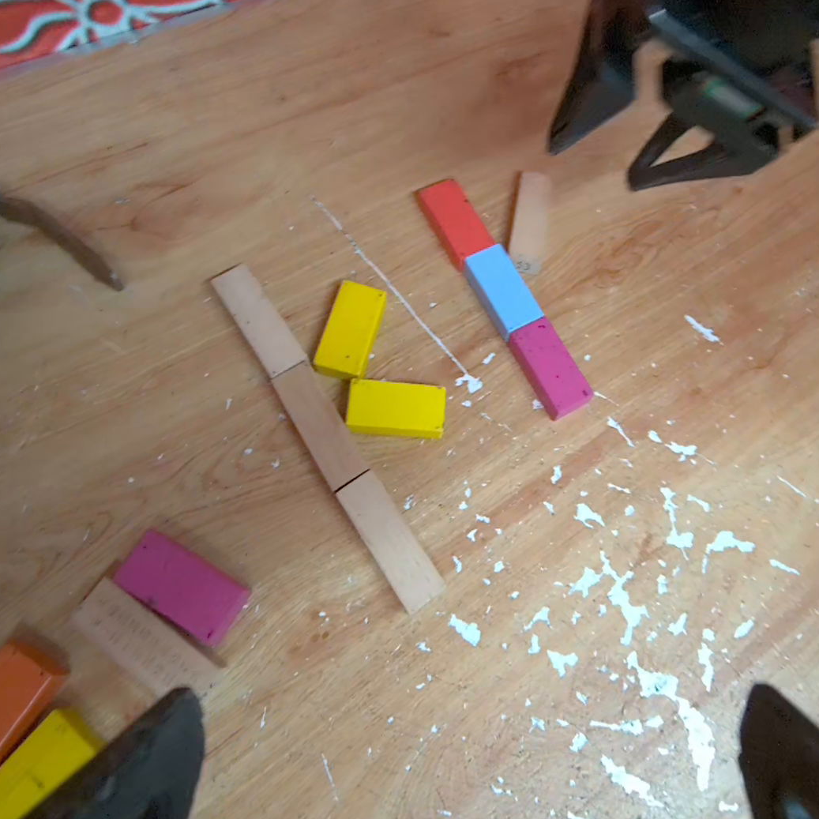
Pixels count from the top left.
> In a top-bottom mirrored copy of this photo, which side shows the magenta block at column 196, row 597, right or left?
Left
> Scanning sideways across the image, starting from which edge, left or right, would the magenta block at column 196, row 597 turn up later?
Right
